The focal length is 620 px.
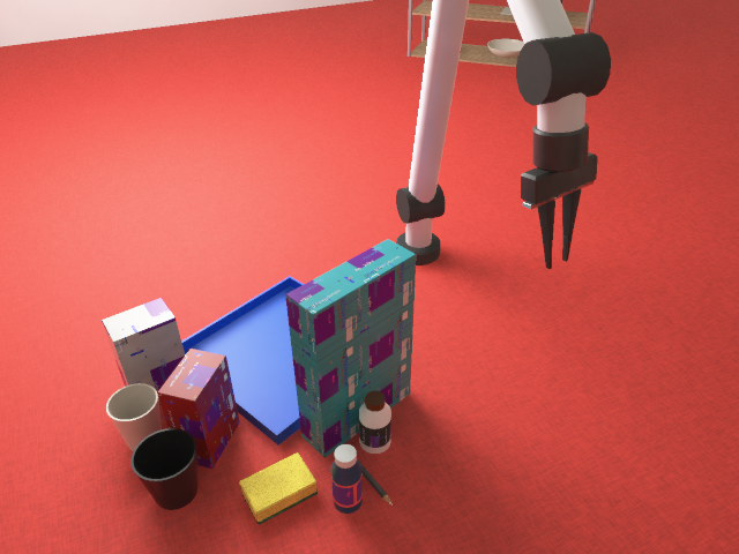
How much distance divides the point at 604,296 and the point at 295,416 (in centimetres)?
68.6

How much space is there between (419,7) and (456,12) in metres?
1.632

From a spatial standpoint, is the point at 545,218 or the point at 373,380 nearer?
the point at 545,218

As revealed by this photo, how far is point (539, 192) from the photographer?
0.797 meters

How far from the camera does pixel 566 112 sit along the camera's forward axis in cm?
75.6

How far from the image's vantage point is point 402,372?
1.023 meters

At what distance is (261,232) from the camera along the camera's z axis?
58.70 inches

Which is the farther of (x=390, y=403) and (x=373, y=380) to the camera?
(x=390, y=403)

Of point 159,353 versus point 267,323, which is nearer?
point 159,353

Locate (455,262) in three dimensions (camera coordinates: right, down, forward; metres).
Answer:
(0.191, -0.032, 1.386)

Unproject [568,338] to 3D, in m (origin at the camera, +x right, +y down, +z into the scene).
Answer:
(0.379, 0.117, 1.184)

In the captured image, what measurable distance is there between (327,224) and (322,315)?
2.400 feet

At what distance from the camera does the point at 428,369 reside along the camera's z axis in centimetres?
112.2

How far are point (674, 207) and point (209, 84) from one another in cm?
163.0

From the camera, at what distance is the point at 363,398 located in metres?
0.973

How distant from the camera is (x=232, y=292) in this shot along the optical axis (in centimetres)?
130.7

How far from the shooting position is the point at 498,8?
2474mm

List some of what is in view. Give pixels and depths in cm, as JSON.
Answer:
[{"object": "cup", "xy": [165, 462], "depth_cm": 93.0}, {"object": "box", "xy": [201, 403], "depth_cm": 88.4}, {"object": "bottle", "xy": [346, 479], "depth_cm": 84.8}]
